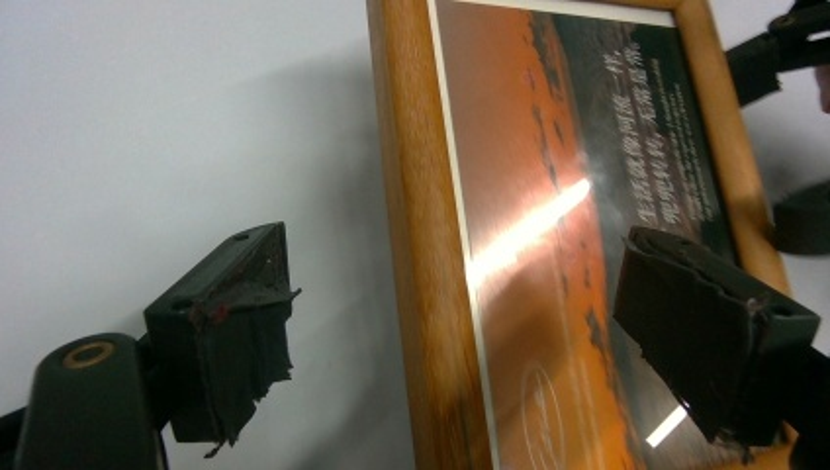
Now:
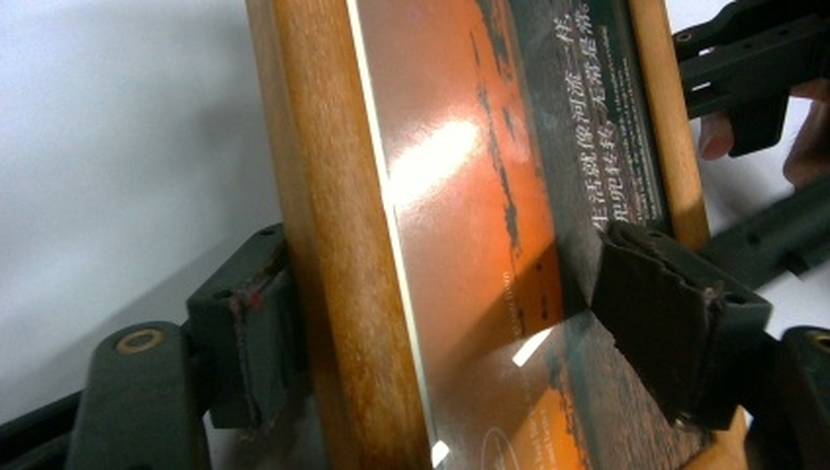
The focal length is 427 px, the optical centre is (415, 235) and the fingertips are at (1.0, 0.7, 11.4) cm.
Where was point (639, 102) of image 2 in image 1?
[694, 121]
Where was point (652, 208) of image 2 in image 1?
[707, 210]
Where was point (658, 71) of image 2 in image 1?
[712, 92]
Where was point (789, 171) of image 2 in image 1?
out of view
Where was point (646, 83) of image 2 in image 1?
[700, 103]
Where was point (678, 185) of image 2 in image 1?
[735, 190]
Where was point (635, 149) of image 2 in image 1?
[688, 159]
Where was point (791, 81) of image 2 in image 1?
out of view
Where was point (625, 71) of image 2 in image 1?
[677, 94]
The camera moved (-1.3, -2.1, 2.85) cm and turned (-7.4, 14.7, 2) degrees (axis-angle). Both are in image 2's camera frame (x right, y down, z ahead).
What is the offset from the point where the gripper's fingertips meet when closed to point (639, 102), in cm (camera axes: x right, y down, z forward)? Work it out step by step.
In image 1: (694, 121)
Lens distortion: small
Without the rotation = (694, 121) rotated by (7.4, -14.7, -2) degrees = (561, 70)
Parallax in x = 561 − 639 = -78 px
Pixels from centre = 561 − 415 = 146 px
Depth = (focal length × move right − pixels from centre × move ahead) ÷ parallax = (427 × (-1.3) − 146 × 2.85) ÷ (-78) = (-555.1 − 416.1) ÷ (-78) = -971.2 ÷ (-78) = 12.5 cm
Right of the camera = (x − centre x) × depth ÷ focal length = (639 − 415) × 12.5 ÷ 427 = 6.6 cm
Down from the camera = (y − centre y) × depth ÷ focal length = (102 − 235) × 12.5 ÷ 427 = -3.9 cm
Offset = (right, down, depth) − fingertips = (6.6, -3.9, 12.5) − (1.0, 0.7, 11.4) = (5.6, -4.6, 1.1) cm
Between the fingers? no
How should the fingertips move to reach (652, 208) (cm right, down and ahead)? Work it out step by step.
In image 1: (707, 210)
Lens distortion: small
Without the rotation = (707, 210) rotated by (7.4, -14.7, -2) degrees = (569, 153)
Parallax in x = 569 − 652 = -83 px
Pixels from centre = 569 − 415 = 154 px
Depth = (focal length × move right − pixels from centre × move ahead) ÷ parallax = (427 × (-1.3) − 154 × 2.85) ÷ (-83) = (-555.1 − 438.9) ÷ (-83) = -994 ÷ (-83) = 12.0 cm
Right of the camera = (x − centre x) × depth ÷ focal length = (652 − 415) × 12.0 ÷ 427 = 6.7 cm
Down from the camera = (y − centre y) × depth ÷ focal length = (208 − 235) × 12.0 ÷ 427 = -0.8 cm
Offset = (right, down, depth) − fingertips = (6.7, -0.8, 12.0) − (1.0, 0.7, 11.4) = (5.7, -1.5, 0.6) cm
Between the fingers? no
